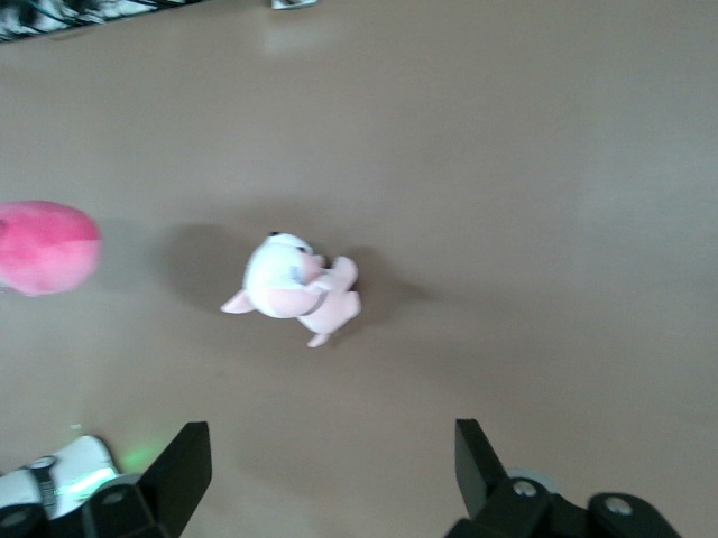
Q1. What depth would a depth sensor at the camera report for the spot at pixel (631, 284)?
A1. Around 510 mm.

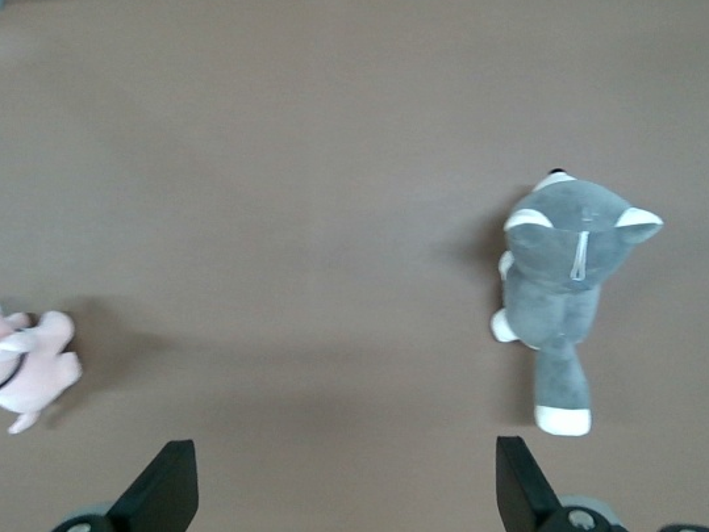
Q2. What depth would a depth sensor at the camera report for the spot at pixel (495, 87)?
A2. Around 618 mm.

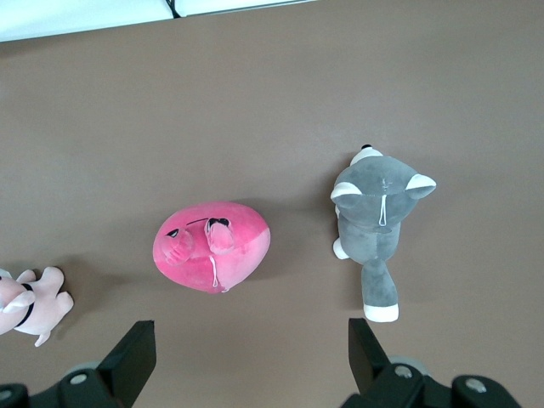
Q3. What depth would a depth sensor at the camera report for the spot at pixel (150, 393)?
A3. Around 657 mm.

